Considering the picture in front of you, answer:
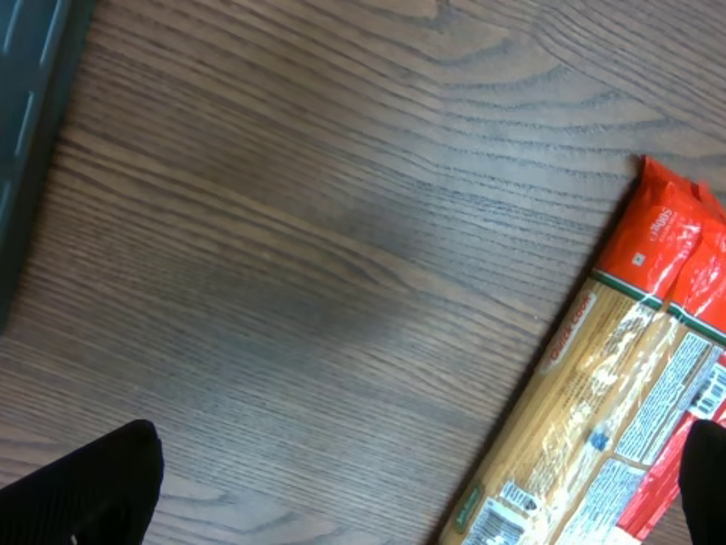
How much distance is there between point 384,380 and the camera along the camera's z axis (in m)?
0.277

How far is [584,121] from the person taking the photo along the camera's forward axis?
0.813 feet

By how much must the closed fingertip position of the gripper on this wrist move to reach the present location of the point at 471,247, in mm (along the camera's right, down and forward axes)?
(50, -48, 167)

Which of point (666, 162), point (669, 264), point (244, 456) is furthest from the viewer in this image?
point (244, 456)

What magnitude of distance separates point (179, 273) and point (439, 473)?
18.5cm

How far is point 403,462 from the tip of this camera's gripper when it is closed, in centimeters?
20.8

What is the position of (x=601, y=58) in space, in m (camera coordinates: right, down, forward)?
(0.123, -0.111, 0.241)

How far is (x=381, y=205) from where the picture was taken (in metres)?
0.257

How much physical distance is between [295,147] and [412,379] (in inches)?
5.50

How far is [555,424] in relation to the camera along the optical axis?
0.251 m

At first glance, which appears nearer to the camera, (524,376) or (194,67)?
(194,67)

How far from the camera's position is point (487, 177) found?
254 mm

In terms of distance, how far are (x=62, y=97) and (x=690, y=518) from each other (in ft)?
0.930

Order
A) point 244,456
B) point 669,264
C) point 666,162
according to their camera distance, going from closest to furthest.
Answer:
1. point 669,264
2. point 666,162
3. point 244,456

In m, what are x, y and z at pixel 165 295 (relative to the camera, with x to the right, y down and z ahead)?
(-0.102, 0.012, 0.268)

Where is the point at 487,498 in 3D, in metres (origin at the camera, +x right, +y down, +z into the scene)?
(0.070, 0.126, 0.266)

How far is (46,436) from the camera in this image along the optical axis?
28.4 centimetres

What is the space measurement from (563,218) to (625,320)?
62mm

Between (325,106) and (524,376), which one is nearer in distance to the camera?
(325,106)

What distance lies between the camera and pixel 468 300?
0.267m

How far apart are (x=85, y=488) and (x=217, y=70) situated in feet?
0.698

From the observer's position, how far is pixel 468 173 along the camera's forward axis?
0.832 feet

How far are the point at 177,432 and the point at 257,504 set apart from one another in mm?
63

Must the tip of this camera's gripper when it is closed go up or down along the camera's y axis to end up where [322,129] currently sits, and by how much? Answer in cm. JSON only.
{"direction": "up", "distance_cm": 10.6}

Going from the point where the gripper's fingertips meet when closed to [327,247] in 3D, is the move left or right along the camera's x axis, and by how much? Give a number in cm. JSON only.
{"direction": "left", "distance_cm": 2.7}

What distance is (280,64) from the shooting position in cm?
24.3

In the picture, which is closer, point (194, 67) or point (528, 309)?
point (194, 67)
